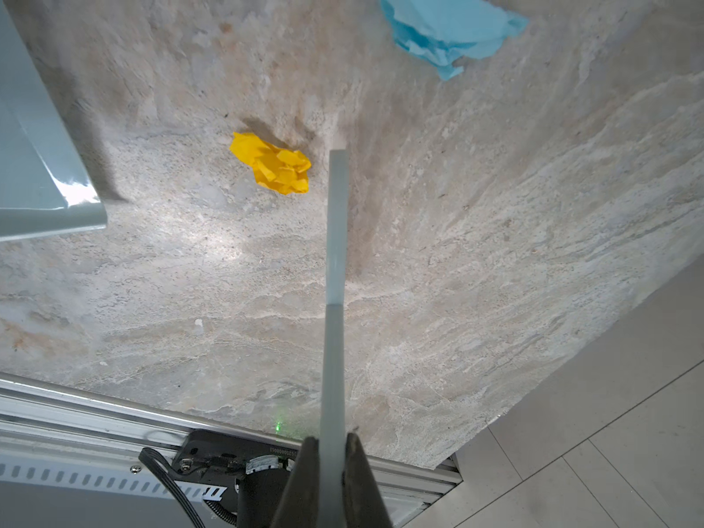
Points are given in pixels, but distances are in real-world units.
I'm wondering how far the spot at pixel (447, 421) is from the spot at pixel (648, 33). Answer: The distance of the spot at pixel (648, 33) from the spot at pixel (447, 421) is about 0.357 metres.
Taking depth into account, what's the distance between the yellow scrap at (275, 166) and the spot at pixel (87, 186)? Answer: A straight line from the yellow scrap at (275, 166) to the spot at pixel (87, 186) would be 0.106 metres long.
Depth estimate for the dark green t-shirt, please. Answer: I can't tell, because I don't see any dark green t-shirt.
